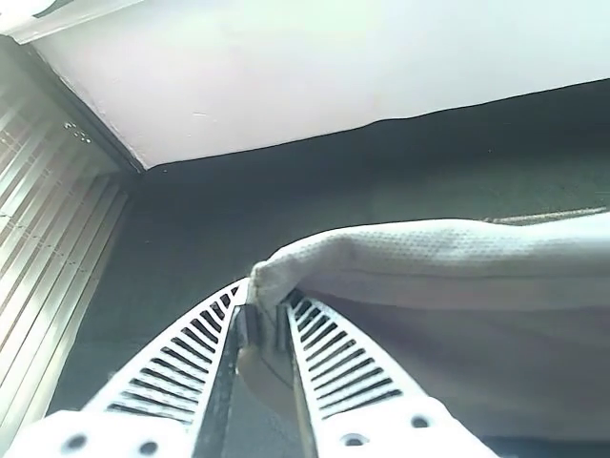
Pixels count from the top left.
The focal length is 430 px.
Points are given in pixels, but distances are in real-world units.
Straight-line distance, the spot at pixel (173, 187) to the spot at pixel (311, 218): 268 millimeters.
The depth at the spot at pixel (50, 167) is 613 millimeters.
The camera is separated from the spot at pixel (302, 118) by 632 millimeters.
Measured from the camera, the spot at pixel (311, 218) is 548 millimeters away.
